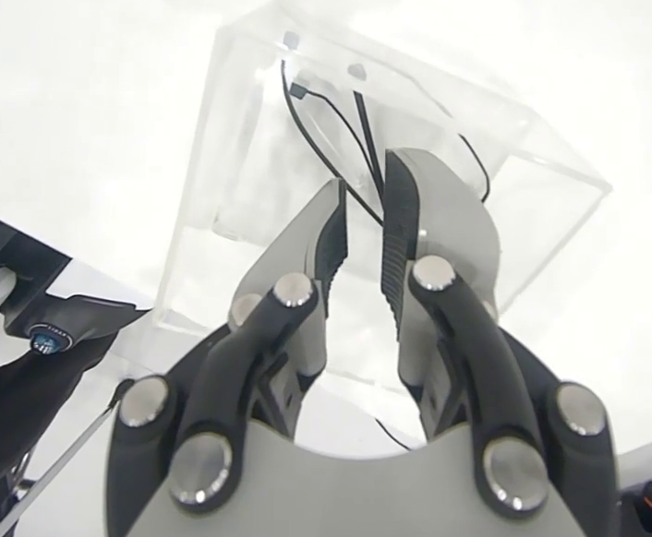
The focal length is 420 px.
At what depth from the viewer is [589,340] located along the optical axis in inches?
7.40

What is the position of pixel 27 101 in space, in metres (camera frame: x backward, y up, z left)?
(-0.134, 0.055, 0.097)

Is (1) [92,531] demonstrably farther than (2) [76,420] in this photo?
Yes

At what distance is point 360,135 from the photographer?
0.426 feet

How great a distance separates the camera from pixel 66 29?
0.380ft

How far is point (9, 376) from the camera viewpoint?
756 mm

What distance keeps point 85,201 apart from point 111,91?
0.048 metres

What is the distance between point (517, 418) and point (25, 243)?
70.3 cm

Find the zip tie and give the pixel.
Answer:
(366, 132)

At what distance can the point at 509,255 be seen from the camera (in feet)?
0.518

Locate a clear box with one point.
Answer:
[233,118]

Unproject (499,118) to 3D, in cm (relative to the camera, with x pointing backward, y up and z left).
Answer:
(-12.1, 4.8, -5.6)

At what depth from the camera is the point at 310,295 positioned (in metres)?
0.087

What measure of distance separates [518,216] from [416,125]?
5.4cm

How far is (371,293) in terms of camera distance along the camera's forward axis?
17.9cm

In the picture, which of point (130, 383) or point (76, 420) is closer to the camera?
point (130, 383)

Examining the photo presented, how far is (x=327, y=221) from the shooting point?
4.14 inches

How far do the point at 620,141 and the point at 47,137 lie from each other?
0.634 ft

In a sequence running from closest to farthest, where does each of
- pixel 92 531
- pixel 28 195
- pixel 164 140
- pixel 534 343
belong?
pixel 164 140
pixel 28 195
pixel 534 343
pixel 92 531
